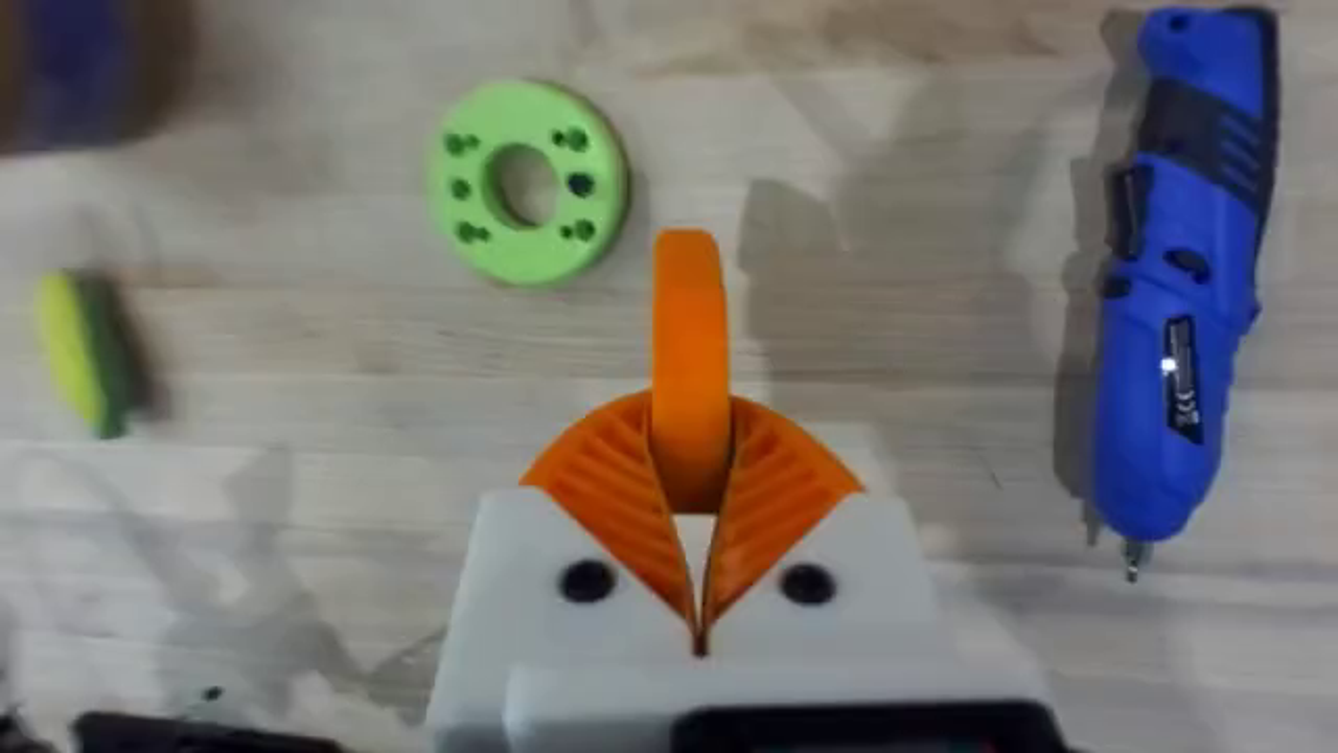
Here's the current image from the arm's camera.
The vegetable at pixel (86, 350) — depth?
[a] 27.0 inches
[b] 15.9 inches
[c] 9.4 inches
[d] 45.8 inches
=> b
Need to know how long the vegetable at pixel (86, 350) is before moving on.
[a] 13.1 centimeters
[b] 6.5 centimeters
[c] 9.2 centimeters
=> c
